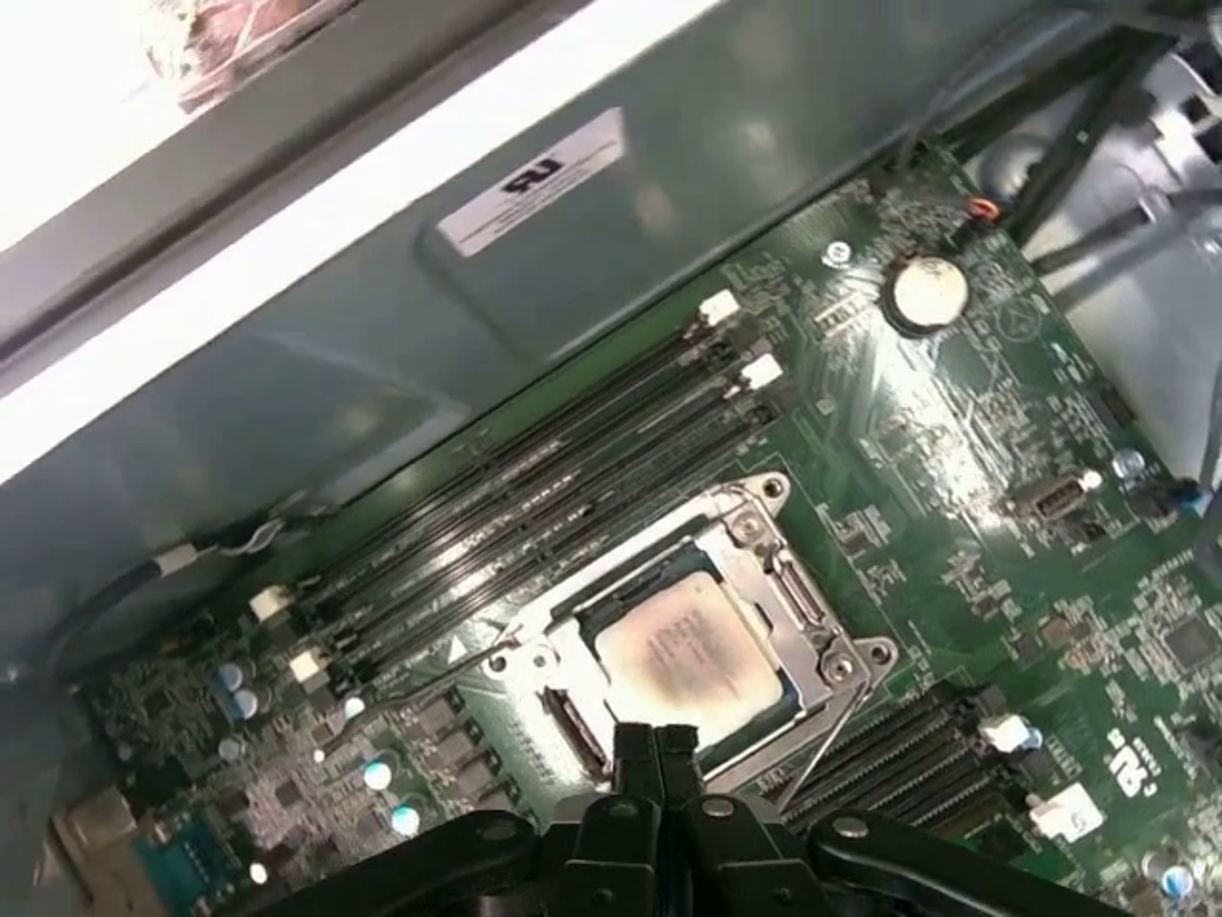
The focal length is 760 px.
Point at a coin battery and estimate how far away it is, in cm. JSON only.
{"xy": [930, 291], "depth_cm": 21.0}
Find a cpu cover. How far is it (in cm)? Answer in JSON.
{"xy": [688, 656], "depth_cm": 20.9}
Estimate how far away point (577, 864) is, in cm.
9.5
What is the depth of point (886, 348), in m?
0.22
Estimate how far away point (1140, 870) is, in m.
0.21
